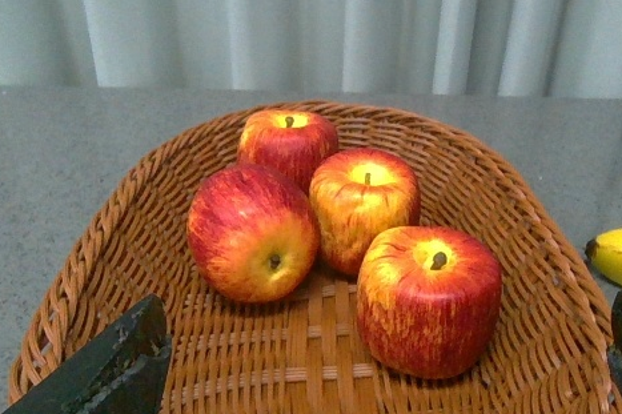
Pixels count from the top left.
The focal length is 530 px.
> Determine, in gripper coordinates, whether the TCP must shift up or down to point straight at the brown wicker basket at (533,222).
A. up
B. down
B
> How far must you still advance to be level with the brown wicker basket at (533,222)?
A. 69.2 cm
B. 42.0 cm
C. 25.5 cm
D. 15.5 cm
D
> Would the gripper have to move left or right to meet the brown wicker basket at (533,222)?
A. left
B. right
B
